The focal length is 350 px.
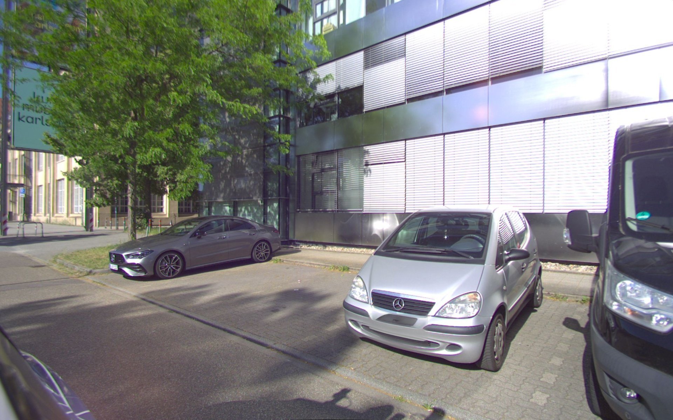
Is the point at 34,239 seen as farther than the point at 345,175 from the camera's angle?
Yes

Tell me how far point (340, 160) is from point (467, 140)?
186 inches

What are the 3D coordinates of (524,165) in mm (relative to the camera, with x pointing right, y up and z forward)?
(4842, 1065, 8751)

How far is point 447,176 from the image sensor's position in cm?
999

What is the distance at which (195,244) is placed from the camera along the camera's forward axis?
28.4 ft

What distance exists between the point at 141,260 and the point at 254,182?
24.1ft

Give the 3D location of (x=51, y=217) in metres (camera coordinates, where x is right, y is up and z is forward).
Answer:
(-30.29, -0.94, 37.85)

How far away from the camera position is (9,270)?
32.5 feet

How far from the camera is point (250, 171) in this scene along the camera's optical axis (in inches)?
585

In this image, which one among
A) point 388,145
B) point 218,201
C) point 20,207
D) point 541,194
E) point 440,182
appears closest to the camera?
point 541,194

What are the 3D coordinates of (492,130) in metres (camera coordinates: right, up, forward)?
(4.24, 2.01, 9.19)

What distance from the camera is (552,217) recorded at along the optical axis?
27.9 ft

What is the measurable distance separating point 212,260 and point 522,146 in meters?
8.37

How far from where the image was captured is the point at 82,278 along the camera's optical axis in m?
8.65

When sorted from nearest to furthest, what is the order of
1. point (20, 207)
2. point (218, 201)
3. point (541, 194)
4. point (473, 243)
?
1. point (473, 243)
2. point (541, 194)
3. point (218, 201)
4. point (20, 207)

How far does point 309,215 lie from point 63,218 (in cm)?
3312

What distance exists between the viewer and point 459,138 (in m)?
9.83

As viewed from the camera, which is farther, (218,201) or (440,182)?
(218,201)

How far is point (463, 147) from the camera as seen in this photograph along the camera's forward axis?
31.7ft

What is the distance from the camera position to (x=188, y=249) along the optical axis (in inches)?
334

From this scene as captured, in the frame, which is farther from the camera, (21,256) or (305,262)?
(21,256)

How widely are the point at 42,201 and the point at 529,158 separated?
52.3 meters

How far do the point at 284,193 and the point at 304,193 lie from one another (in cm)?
98
